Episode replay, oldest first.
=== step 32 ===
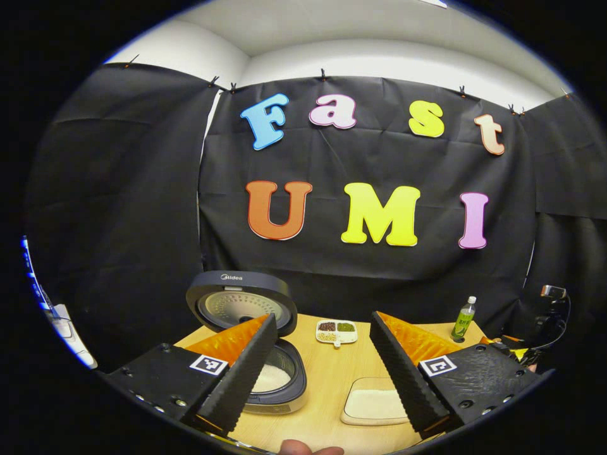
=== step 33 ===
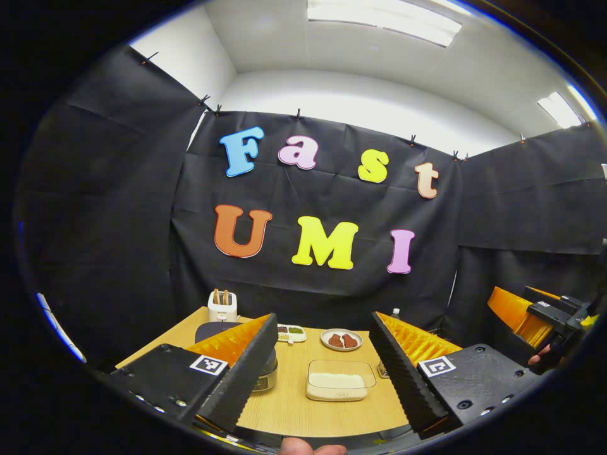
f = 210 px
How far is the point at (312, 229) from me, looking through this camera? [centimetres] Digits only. 106.8
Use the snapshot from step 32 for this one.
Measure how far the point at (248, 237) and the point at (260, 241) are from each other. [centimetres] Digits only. 6.6
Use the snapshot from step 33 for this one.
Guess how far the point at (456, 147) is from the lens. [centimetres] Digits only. 109.9
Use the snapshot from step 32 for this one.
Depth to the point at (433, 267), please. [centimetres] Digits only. 73.0
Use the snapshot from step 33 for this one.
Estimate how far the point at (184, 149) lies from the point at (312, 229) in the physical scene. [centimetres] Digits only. 91.3
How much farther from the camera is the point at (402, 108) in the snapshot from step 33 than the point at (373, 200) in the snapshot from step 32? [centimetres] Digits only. 41.0
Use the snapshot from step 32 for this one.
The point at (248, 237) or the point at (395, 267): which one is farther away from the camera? point at (248, 237)
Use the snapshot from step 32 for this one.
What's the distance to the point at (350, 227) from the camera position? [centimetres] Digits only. 83.7
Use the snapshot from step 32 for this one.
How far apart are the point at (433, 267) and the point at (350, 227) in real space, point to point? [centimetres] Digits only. 42.9
